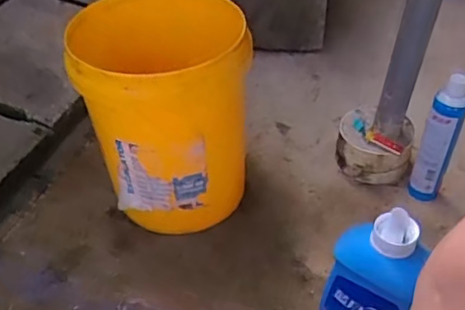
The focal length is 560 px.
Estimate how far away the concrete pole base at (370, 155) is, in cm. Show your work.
Endpoints: (335, 146), (412, 146)
Actual size ~ 17.0 cm
Size in the image = 412 - 335 = 77 px
Depth = focal length * actual size / size in the image = 560 * 17.0 / 77 = 123.6 cm
